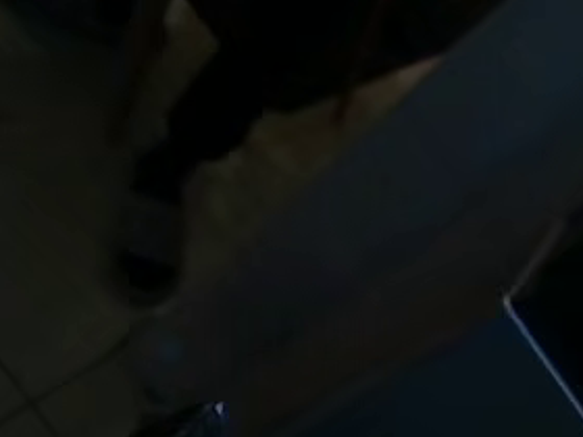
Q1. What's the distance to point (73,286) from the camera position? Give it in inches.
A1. The depth of point (73,286) is 39.2 inches.

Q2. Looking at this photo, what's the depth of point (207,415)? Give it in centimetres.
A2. Point (207,415) lies at roughly 10.3 centimetres from the camera.

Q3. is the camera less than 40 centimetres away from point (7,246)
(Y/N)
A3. N

